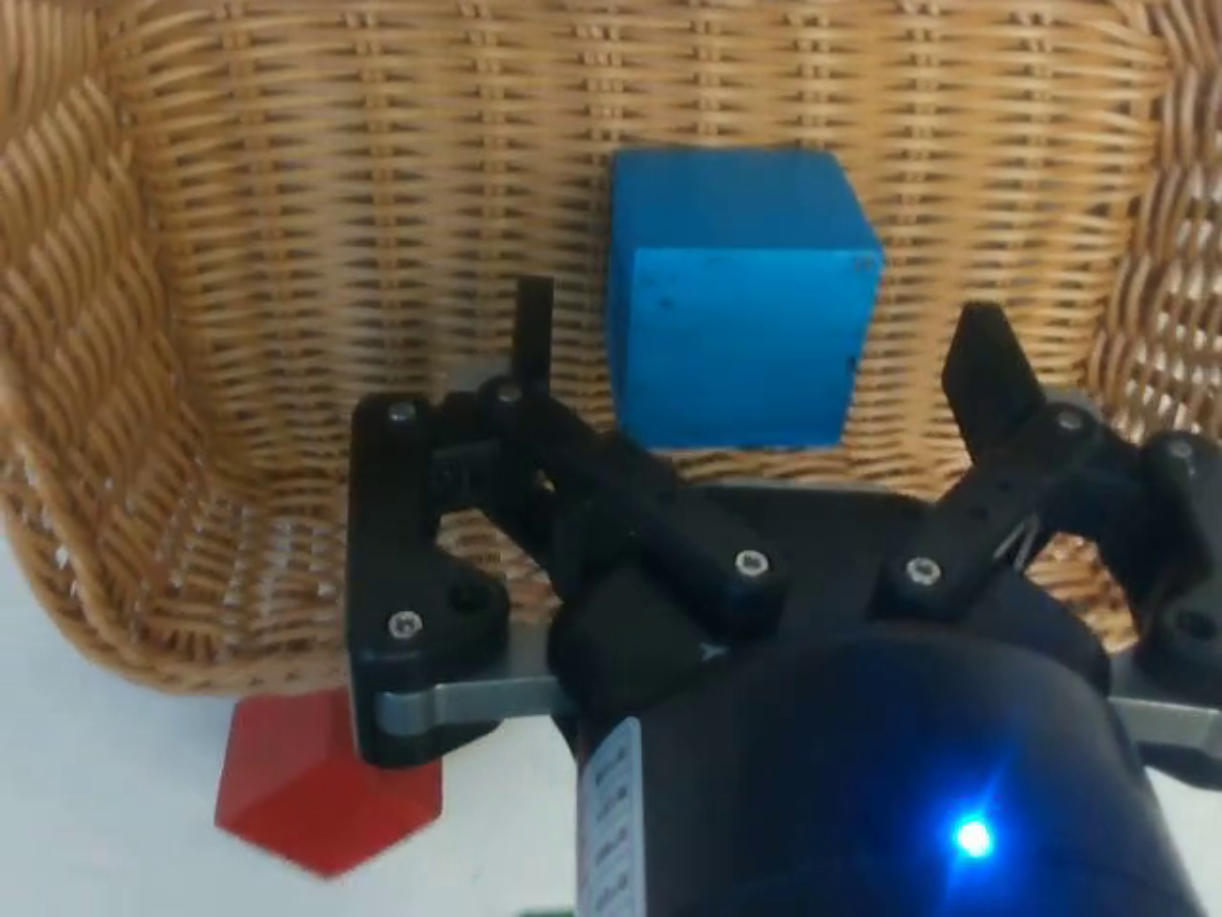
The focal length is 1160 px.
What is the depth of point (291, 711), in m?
0.37
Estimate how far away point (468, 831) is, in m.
0.45
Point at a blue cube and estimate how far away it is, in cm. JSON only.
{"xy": [745, 268], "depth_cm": 23.5}
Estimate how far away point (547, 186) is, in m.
0.27
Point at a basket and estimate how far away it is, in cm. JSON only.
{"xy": [277, 211], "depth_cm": 27.0}
